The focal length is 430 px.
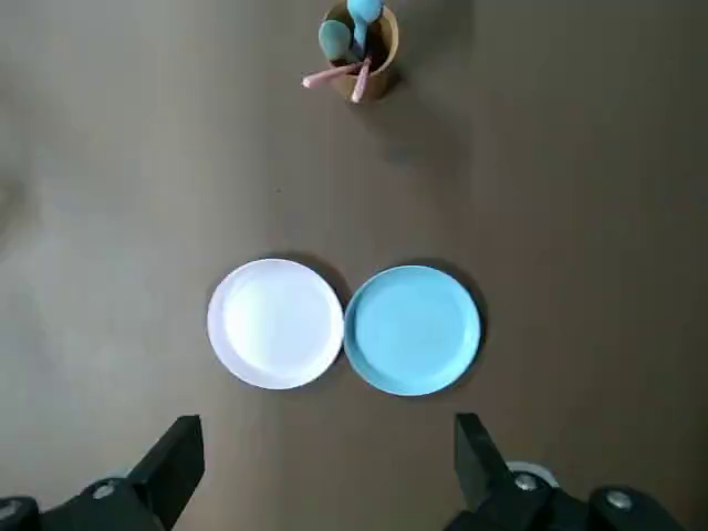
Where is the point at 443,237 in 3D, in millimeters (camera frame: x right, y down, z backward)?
(118, -40, -576)

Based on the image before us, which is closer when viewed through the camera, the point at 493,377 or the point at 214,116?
the point at 214,116

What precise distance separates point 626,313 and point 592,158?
218 millimetres

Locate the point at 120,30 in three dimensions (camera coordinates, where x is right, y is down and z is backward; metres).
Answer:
(-0.301, -0.303, -0.543)

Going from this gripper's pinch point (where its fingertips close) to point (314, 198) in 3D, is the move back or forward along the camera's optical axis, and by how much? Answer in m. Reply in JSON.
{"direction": "forward", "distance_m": 0.416}

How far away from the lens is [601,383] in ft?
1.980

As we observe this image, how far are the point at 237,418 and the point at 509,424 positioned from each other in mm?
396

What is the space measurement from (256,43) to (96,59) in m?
0.209

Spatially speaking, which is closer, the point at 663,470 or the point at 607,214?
the point at 607,214

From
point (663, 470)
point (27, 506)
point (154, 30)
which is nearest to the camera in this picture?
point (27, 506)

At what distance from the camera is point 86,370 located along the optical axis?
618 mm

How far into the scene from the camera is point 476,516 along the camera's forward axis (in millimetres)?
79

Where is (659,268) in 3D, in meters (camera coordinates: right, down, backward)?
(0.413, 0.001, -0.576)

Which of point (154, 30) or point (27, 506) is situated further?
point (154, 30)

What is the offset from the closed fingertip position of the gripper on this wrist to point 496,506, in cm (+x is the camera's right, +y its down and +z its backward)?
(3.8, -0.5, 6.8)

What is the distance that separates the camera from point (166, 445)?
11.8cm

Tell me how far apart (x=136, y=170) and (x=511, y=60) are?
51.0 centimetres

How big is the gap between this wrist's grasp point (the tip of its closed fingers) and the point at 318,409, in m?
0.490

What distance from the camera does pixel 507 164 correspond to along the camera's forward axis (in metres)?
0.559

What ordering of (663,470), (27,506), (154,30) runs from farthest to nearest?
(663,470) → (154,30) → (27,506)

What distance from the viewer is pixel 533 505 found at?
0.089m

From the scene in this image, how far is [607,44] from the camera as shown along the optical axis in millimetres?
533

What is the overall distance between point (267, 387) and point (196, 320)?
138 mm

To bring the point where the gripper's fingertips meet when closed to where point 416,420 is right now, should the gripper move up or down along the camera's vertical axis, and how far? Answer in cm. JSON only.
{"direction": "down", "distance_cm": 16.8}

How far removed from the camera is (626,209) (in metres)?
0.564

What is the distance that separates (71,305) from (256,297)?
10.53 inches

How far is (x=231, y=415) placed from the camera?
0.624m
